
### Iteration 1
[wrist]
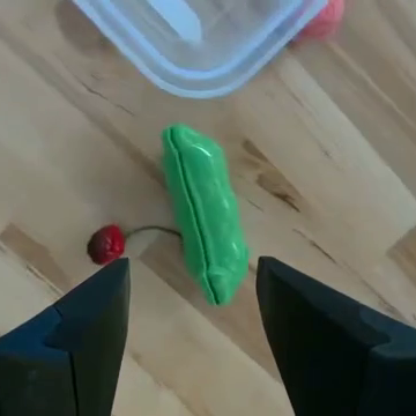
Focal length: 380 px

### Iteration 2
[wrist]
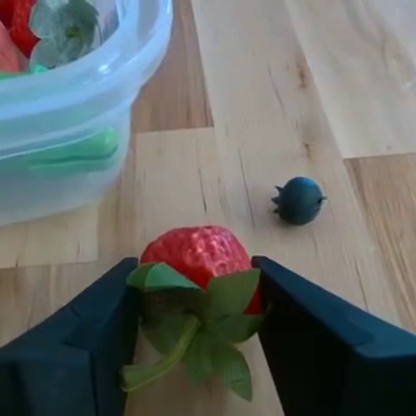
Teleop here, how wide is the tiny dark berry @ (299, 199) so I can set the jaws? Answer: Approximately 0.6 inches.
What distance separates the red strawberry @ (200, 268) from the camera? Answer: Approximately 3.6 inches.
